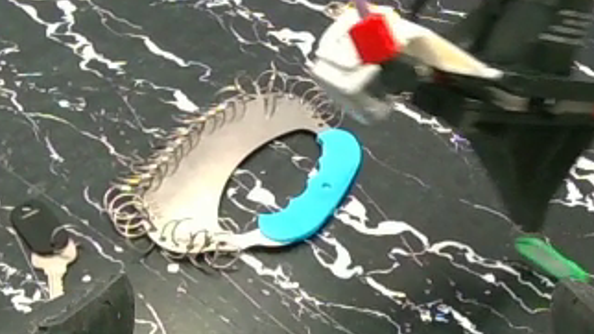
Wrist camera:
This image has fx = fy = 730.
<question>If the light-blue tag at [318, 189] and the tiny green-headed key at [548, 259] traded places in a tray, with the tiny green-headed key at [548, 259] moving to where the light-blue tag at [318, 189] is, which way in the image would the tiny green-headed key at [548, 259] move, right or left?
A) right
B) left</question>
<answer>B)</answer>
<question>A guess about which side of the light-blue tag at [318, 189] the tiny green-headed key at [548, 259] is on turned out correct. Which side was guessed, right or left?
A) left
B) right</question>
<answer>B)</answer>
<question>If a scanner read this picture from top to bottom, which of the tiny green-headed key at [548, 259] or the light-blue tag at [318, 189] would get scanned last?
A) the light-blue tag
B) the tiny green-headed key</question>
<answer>B)</answer>
